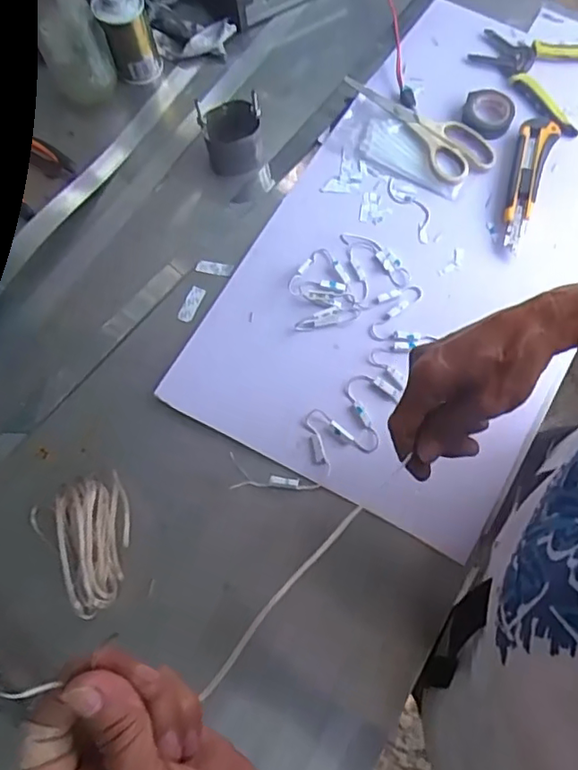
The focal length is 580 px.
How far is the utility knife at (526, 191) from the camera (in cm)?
63.2
